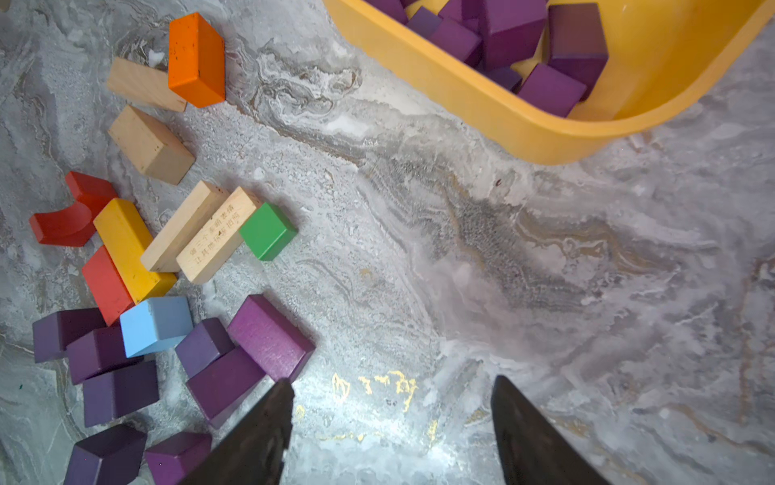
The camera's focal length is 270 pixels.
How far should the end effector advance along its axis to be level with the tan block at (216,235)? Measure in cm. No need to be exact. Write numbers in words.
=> Twelve centimetres.
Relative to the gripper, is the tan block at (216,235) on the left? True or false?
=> True.
